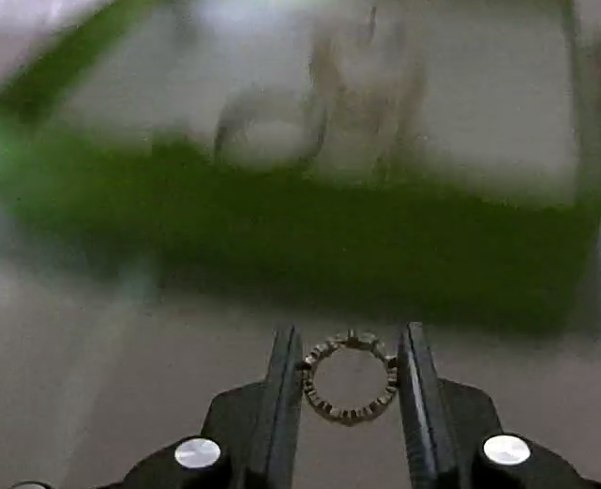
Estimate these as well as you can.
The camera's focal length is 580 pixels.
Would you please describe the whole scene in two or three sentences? Two black gripper jaws are at the bottom of the view, with a small metallic-looking ring between them. Behind it is a blurry green tray or box with a pale interior, where a dark round shape and a beige shape can be made out. The surface in front is a plain greyish brown.
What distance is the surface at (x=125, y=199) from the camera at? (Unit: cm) 23.2 cm or so.
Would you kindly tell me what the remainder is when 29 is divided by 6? The remainder is 5.
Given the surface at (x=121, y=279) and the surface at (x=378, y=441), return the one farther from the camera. The surface at (x=121, y=279) is the farther one.
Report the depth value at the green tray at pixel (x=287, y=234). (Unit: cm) Looks like 21.3 cm.
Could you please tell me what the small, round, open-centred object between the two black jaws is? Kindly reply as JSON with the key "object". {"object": "ring"}
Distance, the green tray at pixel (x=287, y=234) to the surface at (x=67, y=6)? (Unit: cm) The distance is about 44.9 cm.
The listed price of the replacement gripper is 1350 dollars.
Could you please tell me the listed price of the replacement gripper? 1350 dollars
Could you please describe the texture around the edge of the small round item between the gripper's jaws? Its edge has a bumpy, segmented pattern of alternating light and dark parts.
